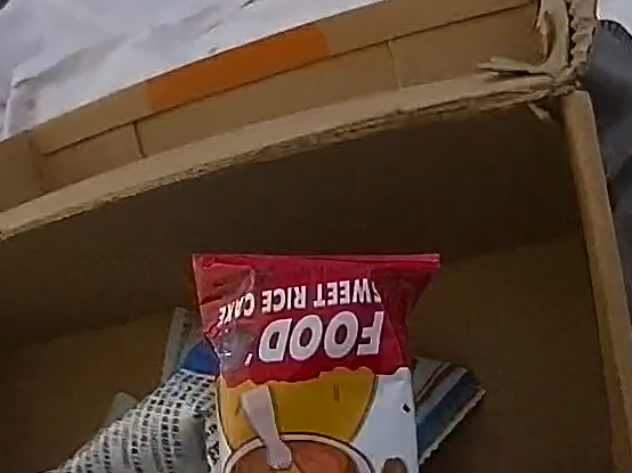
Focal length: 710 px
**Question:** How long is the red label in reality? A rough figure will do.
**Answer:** 33 mm, roughly.

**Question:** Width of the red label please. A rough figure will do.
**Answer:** It's about 19 mm across.

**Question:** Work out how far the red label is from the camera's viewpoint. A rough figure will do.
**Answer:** About 109 mm.

